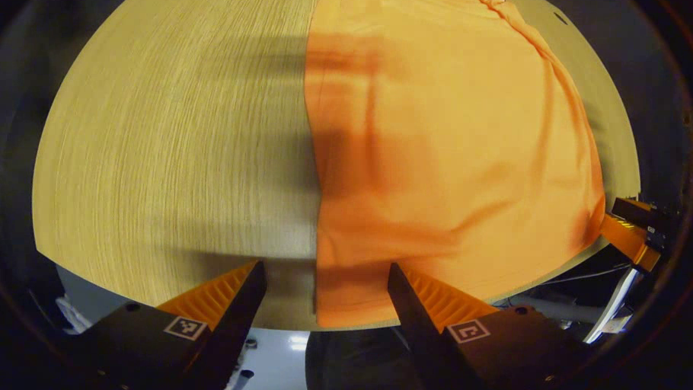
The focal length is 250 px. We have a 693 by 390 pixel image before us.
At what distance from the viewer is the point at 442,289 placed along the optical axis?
115 millimetres

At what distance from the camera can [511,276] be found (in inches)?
6.88

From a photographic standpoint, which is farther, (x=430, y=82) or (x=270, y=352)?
(x=270, y=352)

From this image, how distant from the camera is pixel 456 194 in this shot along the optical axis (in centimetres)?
16.7

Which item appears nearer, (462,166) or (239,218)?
(239,218)

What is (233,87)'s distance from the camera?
147 millimetres

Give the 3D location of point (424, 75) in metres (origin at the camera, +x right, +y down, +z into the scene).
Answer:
(0.066, -0.107, 0.169)

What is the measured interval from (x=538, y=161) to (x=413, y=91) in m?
0.151

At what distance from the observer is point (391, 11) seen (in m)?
0.171

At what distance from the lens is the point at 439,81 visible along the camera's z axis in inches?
6.72

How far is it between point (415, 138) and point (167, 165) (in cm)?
18.0

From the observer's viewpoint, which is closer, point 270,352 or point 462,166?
point 462,166

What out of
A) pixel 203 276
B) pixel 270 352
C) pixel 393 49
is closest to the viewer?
pixel 203 276

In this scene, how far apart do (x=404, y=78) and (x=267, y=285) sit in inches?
7.76

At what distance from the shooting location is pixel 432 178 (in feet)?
0.537

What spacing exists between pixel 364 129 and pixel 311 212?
71 mm

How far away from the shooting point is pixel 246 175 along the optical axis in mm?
147

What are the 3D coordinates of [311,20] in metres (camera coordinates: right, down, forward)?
(-0.027, -0.170, 0.158)

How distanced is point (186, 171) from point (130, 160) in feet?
0.194

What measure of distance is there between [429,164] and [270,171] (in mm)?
108

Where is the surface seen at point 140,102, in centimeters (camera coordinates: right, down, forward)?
(-17.1, -8.2, 13.4)

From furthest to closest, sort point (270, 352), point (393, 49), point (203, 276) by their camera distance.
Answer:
1. point (270, 352)
2. point (393, 49)
3. point (203, 276)

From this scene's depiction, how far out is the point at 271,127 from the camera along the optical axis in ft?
0.495
